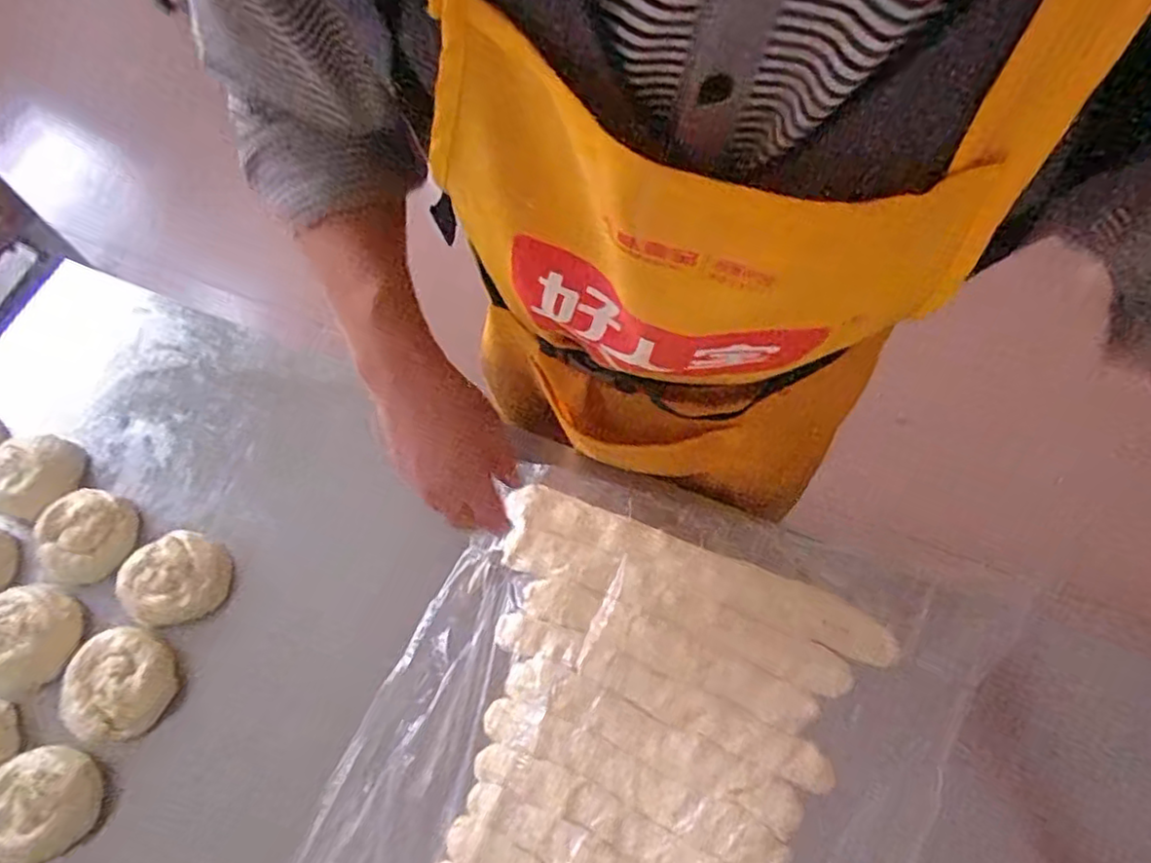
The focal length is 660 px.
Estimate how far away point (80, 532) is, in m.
0.59
